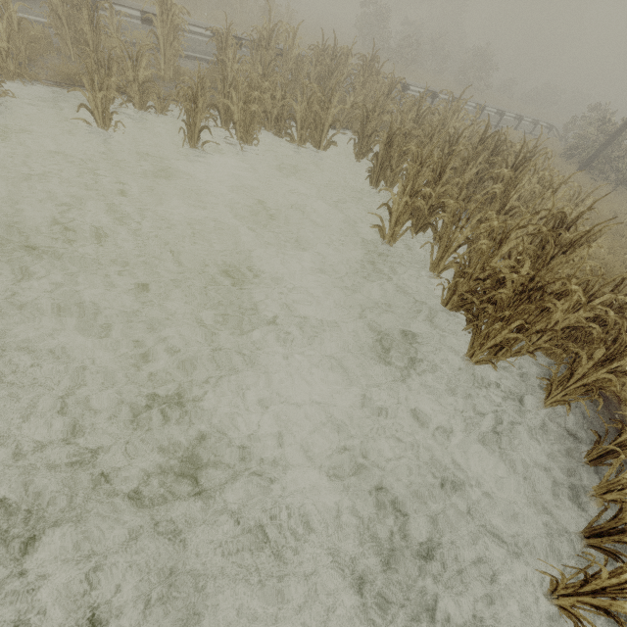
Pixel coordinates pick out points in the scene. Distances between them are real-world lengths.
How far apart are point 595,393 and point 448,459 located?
179 cm

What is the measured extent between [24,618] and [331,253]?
5.47 meters

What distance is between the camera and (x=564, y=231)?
431 cm

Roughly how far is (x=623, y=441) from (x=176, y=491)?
15.1 ft

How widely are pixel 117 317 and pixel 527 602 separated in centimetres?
514

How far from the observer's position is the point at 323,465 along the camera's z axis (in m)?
3.23

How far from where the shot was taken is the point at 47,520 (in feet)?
8.26

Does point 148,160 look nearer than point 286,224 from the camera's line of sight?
No

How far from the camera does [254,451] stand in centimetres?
321

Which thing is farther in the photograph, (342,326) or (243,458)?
(342,326)

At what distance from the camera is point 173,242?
5.20m

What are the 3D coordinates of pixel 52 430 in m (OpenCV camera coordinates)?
(-2.45, 1.10, 2.94)

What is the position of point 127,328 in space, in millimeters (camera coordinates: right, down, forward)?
(-2301, 188, 3885)

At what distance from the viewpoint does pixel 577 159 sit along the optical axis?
50.6ft

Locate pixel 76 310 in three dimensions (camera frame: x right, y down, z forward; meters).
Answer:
(-2.92, -0.04, 3.87)

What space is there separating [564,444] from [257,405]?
151 inches

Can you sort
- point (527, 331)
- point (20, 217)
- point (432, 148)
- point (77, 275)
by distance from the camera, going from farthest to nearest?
point (432, 148) > point (20, 217) > point (77, 275) > point (527, 331)

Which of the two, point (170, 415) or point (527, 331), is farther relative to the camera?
point (527, 331)

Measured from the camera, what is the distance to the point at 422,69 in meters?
29.6

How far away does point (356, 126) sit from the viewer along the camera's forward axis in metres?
10.1

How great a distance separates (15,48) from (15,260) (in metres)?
5.05

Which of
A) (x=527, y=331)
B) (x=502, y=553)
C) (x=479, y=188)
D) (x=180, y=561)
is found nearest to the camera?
(x=180, y=561)

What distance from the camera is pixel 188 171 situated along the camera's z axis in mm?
6918
